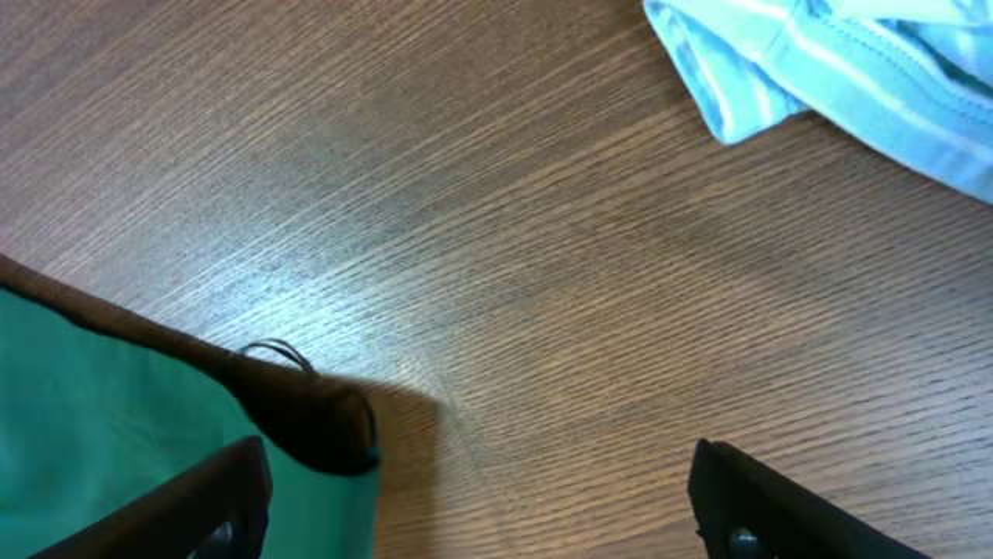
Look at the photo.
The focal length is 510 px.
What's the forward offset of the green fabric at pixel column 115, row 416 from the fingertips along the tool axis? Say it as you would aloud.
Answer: thirteen centimetres
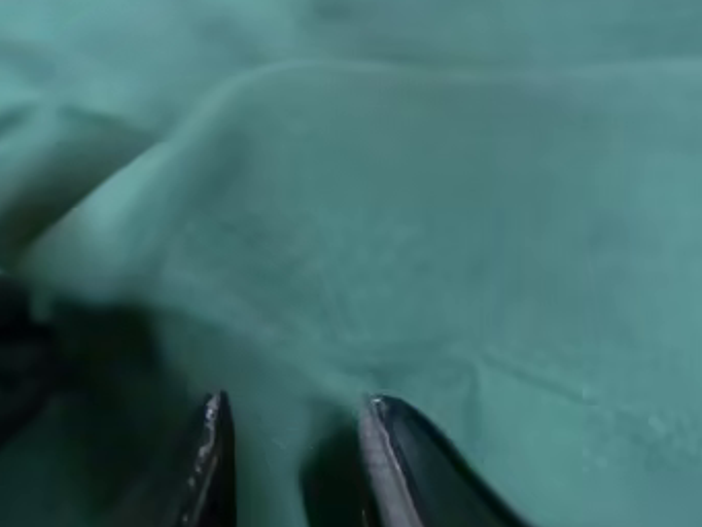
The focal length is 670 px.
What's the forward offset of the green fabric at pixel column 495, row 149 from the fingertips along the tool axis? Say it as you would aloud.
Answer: four centimetres
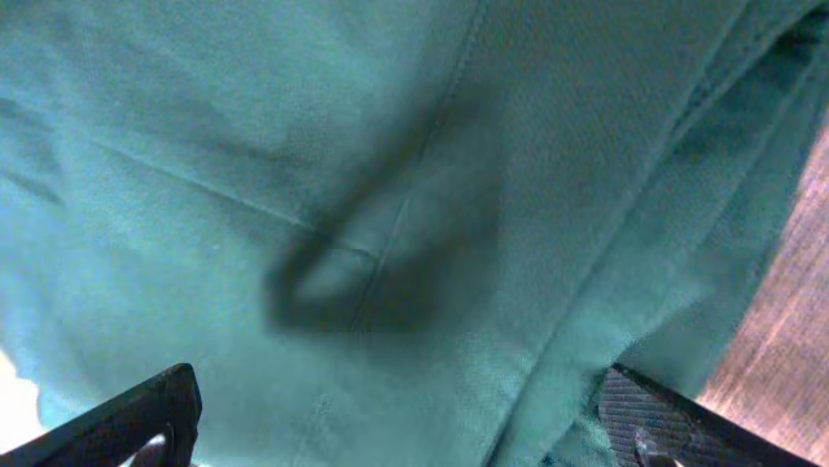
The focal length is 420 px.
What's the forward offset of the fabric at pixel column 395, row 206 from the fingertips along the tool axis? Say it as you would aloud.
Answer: two centimetres
